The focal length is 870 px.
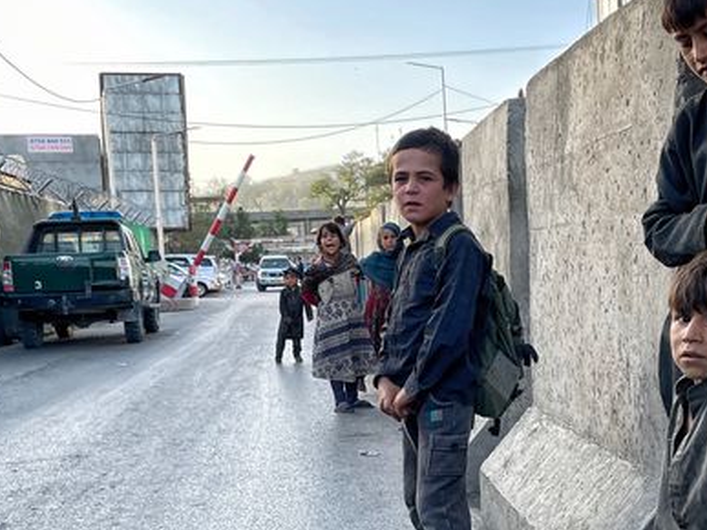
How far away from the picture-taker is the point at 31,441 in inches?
265

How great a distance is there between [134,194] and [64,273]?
3275cm

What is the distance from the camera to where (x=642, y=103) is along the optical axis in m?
2.80

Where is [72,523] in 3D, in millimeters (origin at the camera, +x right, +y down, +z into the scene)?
(-1451, 1341, 4550)

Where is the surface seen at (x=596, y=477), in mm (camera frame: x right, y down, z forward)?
(876, 767, 3051)

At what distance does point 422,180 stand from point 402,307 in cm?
43

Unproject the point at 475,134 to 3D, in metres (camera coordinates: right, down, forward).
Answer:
(0.80, -0.84, 5.65)

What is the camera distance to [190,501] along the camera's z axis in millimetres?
4901

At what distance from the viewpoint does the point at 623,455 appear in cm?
296

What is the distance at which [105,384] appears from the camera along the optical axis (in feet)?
32.0

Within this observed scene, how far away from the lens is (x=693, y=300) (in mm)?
1822

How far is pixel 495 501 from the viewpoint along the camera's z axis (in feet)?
12.8

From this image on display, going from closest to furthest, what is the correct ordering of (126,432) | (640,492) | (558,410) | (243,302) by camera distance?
1. (640,492)
2. (558,410)
3. (126,432)
4. (243,302)

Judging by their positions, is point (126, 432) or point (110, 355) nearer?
point (126, 432)

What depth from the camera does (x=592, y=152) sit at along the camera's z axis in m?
3.26

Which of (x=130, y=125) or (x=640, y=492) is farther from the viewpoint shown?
(x=130, y=125)

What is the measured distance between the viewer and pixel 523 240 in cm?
477

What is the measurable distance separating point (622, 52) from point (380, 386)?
4.63 feet

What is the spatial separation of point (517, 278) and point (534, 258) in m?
0.59

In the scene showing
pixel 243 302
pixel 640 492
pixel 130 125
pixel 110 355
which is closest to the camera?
pixel 640 492

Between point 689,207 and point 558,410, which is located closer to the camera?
point 689,207

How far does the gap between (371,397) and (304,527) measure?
166 inches

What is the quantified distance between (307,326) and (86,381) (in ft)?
22.7
